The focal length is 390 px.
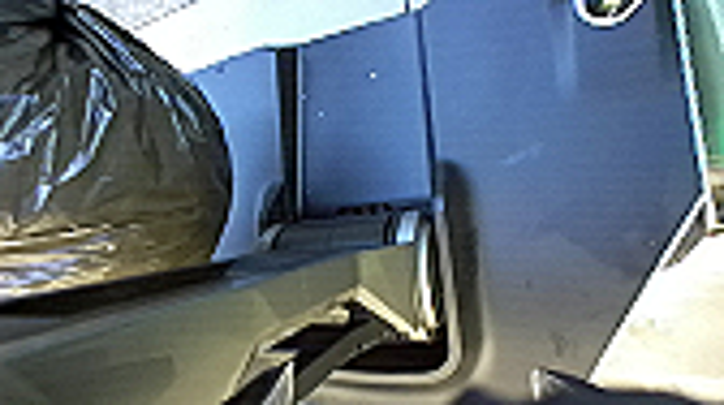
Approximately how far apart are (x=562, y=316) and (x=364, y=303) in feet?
0.698

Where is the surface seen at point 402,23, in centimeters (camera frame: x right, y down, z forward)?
(5.1, -21.5, 46.7)

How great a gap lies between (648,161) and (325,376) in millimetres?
341

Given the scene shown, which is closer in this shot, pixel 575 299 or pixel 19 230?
pixel 19 230

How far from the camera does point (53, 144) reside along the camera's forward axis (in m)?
0.221

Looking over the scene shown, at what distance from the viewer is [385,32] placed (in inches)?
18.79

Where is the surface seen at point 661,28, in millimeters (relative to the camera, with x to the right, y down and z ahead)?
(273, -158, 352)

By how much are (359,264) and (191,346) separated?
0.151 meters

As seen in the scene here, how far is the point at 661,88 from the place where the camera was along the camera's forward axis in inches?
13.90

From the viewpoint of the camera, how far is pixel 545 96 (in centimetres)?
39.1

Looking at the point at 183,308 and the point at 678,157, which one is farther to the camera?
the point at 678,157

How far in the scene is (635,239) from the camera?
36.0cm

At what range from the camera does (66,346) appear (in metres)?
0.111

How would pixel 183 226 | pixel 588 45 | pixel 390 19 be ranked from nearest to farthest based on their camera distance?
pixel 183 226
pixel 588 45
pixel 390 19

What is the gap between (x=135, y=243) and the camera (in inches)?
10.01

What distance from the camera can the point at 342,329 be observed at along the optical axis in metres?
0.293

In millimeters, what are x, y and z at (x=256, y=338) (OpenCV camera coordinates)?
(-46, 60, 171)

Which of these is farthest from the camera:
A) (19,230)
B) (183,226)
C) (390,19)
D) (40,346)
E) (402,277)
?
(390,19)

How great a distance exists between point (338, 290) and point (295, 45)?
15.54 inches

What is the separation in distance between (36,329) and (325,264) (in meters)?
0.140

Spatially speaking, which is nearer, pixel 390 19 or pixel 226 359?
pixel 226 359

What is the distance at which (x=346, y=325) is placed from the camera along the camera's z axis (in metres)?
0.299

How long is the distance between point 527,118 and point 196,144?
314mm
